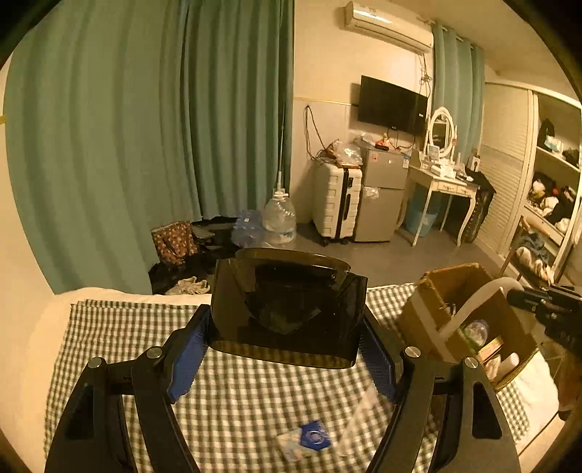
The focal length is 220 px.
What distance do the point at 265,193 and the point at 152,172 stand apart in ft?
3.506

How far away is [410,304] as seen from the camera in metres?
0.393

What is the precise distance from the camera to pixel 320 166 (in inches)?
66.83

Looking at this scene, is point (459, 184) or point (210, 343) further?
point (459, 184)

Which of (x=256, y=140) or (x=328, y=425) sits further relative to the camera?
(x=256, y=140)

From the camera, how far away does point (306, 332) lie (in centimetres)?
9.6

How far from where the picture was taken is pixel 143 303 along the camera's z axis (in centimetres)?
43.5

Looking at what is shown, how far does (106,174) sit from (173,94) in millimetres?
1062

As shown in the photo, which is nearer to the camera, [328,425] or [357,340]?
[357,340]

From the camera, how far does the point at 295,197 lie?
202.7 cm

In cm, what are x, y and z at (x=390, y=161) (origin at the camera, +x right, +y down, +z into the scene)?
(83.9, -66.4, 149.7)

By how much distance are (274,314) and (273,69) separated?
1956mm

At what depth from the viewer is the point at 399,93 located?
1442mm

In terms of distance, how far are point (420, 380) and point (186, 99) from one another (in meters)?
2.037

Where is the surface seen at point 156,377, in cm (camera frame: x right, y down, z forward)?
(-4.9, 5.0, 6.6)

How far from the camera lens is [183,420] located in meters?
0.260

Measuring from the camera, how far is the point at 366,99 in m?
1.501

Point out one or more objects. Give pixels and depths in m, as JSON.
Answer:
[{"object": "small blue-and-white packet", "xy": [309, 438], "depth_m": 0.243}, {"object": "dark smoky translucent container", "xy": [287, 305], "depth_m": 0.099}, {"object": "cardboard box", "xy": [422, 309], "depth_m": 0.355}, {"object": "checked cloth", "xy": [127, 338], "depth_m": 0.365}]
